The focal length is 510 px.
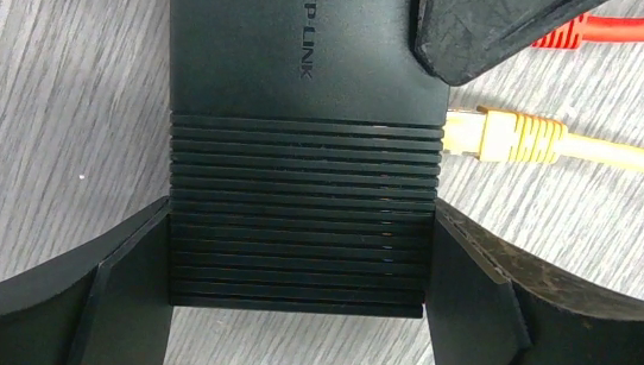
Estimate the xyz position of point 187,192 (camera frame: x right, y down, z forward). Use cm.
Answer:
(-3.2, 0.2, 12.2)

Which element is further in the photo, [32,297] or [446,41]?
[446,41]

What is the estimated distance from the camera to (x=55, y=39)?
133 mm

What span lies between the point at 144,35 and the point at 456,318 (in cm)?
10.5

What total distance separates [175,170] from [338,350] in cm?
8.9

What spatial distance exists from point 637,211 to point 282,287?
12.1 cm

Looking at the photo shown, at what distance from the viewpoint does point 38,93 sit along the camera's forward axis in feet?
0.450

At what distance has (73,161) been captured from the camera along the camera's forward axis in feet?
0.472

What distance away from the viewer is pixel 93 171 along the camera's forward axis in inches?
5.73

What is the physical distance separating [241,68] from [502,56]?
55 millimetres

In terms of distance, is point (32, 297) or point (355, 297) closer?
point (32, 297)

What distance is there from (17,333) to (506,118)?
11.8cm

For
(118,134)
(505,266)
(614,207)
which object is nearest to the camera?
(505,266)

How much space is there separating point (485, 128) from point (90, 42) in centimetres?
10.8

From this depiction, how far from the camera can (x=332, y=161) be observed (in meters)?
0.121

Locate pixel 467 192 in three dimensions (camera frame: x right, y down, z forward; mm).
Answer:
(45, 3, 161)

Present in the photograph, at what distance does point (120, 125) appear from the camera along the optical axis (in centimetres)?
14.2

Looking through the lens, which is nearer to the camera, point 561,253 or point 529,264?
point 529,264

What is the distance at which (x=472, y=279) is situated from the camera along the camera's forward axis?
0.320ft

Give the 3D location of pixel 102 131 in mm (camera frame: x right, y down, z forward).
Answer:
(-62, -14, 142)

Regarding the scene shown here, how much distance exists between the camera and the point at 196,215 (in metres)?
0.123

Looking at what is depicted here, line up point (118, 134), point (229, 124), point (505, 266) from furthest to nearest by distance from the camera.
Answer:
point (118, 134) → point (229, 124) → point (505, 266)

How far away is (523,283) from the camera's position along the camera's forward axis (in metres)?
0.084
